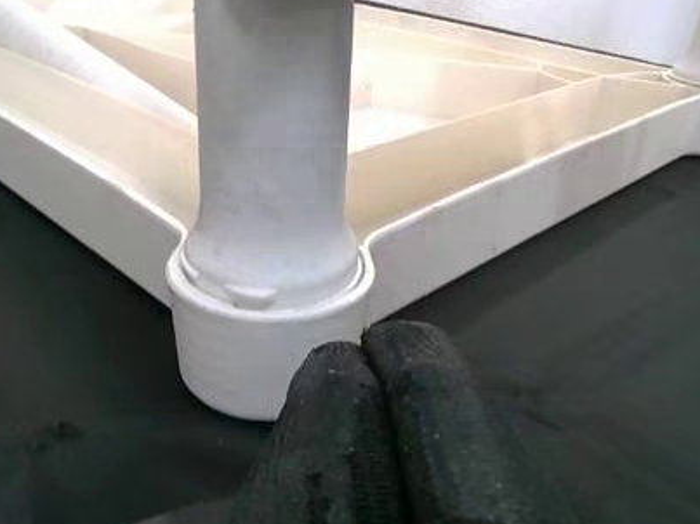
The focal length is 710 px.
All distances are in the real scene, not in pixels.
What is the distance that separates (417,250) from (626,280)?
9.9 cm

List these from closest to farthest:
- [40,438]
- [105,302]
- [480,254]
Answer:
[40,438]
[105,302]
[480,254]

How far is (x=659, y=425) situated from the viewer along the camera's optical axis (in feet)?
0.677

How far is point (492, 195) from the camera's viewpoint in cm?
26.0

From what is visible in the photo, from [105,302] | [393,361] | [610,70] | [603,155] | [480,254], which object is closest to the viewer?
[393,361]

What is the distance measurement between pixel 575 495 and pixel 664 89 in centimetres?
30.2

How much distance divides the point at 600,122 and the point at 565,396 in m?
0.241

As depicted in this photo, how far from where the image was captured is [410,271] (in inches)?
9.46

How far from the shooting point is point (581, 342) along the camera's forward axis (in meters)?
0.241

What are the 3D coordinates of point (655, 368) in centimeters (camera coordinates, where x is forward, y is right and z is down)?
(23.1, 9.9, 3.5)

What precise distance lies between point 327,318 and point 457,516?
122 millimetres

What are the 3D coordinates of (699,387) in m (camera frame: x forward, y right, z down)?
(0.224, 0.109, 0.040)

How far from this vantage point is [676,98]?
0.409 metres

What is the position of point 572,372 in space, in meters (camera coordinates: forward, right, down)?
(0.227, 0.071, 0.035)

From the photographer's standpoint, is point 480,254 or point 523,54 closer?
point 480,254

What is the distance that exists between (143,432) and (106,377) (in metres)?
0.027

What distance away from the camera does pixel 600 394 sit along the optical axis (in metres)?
0.217

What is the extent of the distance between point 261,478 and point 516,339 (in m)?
0.182

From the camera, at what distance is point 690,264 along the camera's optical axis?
0.300m

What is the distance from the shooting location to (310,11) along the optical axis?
0.486ft

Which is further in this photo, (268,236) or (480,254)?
(480,254)

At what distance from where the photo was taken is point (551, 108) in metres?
0.366
